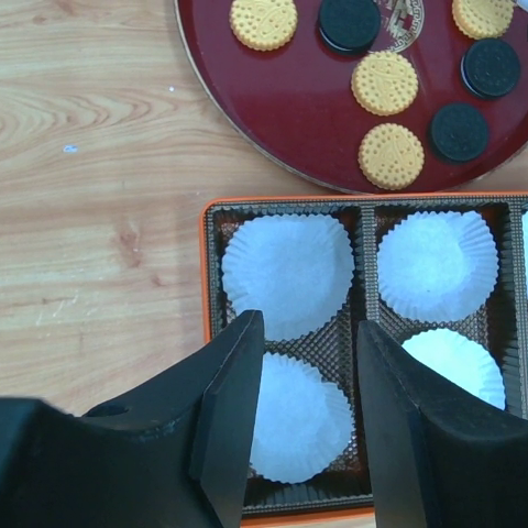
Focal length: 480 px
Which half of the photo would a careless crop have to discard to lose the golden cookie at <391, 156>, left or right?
right
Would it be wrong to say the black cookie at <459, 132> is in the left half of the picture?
yes
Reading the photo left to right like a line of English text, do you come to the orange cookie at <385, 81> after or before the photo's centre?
after
